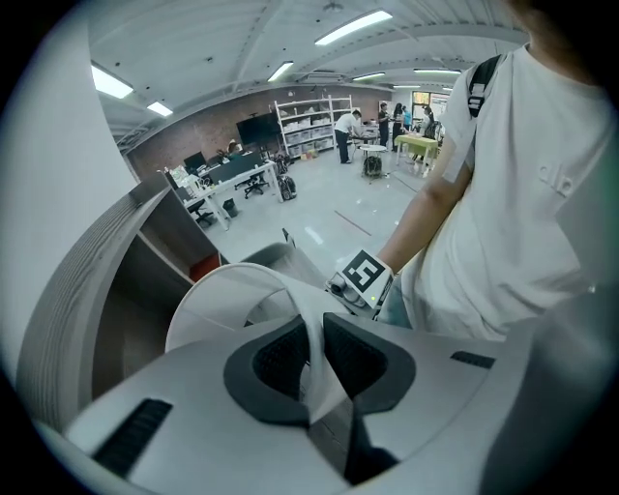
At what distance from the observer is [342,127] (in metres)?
2.999

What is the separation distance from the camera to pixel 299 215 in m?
2.289

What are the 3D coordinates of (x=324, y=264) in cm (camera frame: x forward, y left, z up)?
(160.8, -14.3, -22.2)

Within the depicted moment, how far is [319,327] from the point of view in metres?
0.099

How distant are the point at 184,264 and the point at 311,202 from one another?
2.251 meters

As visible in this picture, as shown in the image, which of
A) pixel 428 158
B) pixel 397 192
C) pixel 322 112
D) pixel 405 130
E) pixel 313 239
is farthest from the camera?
pixel 322 112

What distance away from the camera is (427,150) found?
2424 mm

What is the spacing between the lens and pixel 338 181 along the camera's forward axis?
2888mm

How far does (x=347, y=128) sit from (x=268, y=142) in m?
2.371

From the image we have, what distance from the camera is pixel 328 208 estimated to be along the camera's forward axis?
2.294m

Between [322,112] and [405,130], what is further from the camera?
[322,112]

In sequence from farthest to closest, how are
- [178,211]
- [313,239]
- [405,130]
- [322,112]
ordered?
[322,112]
[405,130]
[313,239]
[178,211]

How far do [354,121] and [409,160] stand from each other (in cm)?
177.9

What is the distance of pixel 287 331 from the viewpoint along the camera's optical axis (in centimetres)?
8.1

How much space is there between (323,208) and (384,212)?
951 mm

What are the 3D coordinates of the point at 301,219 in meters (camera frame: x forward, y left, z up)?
(2.197, 0.157, 0.375)

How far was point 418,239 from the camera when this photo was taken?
28.0 cm

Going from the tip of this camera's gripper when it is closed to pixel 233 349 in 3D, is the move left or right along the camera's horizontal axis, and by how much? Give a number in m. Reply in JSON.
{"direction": "left", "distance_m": 0.047}

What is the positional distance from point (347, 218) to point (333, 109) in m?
4.587

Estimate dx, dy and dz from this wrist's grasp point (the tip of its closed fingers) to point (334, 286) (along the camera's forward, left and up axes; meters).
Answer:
(0.126, -0.029, -0.017)

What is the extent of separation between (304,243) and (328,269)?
0.504 m

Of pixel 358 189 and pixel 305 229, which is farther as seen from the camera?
pixel 358 189

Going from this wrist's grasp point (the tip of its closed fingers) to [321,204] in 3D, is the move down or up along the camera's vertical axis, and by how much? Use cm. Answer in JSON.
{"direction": "up", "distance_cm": 72.8}

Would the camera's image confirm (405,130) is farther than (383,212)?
Yes

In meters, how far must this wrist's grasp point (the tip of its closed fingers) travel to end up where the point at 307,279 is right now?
0.577

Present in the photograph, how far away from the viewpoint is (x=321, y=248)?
5.769ft

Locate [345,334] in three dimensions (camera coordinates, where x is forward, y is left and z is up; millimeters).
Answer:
(78, -20, -54)
